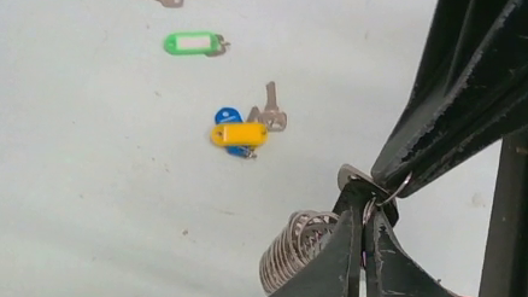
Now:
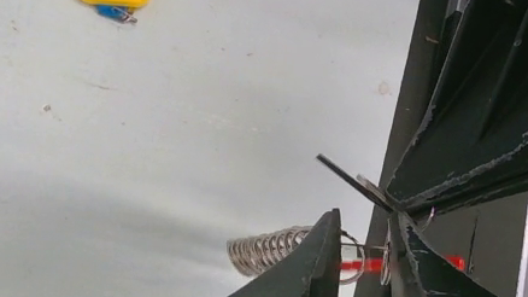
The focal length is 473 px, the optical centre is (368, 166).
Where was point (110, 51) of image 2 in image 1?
[235, 182]
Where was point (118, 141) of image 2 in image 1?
[239, 259]
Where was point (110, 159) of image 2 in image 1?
[231, 275]
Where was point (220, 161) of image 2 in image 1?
hidden
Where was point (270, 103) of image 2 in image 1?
hidden
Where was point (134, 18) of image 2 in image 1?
[255, 154]
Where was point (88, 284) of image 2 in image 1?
out of view
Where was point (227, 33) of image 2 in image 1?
[330, 160]
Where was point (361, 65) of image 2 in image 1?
[453, 179]
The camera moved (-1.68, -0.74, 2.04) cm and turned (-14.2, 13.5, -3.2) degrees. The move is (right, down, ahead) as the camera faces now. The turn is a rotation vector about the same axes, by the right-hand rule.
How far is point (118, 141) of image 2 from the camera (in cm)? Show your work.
In image 1: (239, 259)
Lens distortion: small
Without the rotation = (239, 259) rotated by (14.2, -13.5, 3.2) degrees = (109, 132)
Shift in x = 109 − 118 = -9 px, too small to triangulate
Depth ≈ 32.5 cm
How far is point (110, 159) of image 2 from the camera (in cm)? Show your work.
In image 1: (231, 275)
Lens distortion: small
Without the rotation = (231, 275) rotated by (14.2, -13.5, 3.2) degrees = (101, 149)
Shift in y = 149 − 159 = -10 px
Pixels from centre = 149 − 166 = -17 px
Depth = (focal length × move down − pixels from centre × move ahead) ÷ shift = (473 × (-0.74) − (-17) × 2.04) ÷ (-10) = (-350.02 − (-34.68)) ÷ (-10) = -315.34 ÷ (-10) = 31.5 cm
